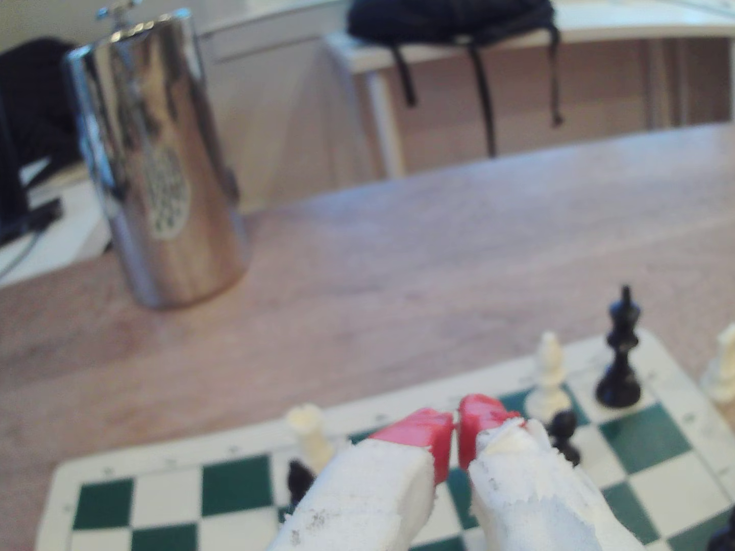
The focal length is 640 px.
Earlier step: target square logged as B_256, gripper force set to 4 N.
Compare the surface at <379, 330> with the surface at <350, 115>: which one is closer to the camera? Answer: surface at <379, 330>
How far is the surface at <435, 179> from where the picture was taken? Report lengths in cm. No need to be exact. Answer: 57
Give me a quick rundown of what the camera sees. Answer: A white gripper with red tips is over a green and white chessboard with a few black and white pieces on it. The board sits on a wooden table with a shiny metal canister further back. Behind that there's a white desk with a dark bag on it.
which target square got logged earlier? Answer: B_256
From where this photo was taken, how far away is the surface at <18, 377>? Report lengths in cm. No need to be exact. Answer: 39
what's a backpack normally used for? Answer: carrying your things around
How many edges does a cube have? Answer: 12
Where along the depth axis is the shiny metal canister at pixel <161, 174>, counting from the camera? Report lengths in cm. No need to be exact. Answer: 40
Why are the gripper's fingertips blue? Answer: They aren't, they're red.
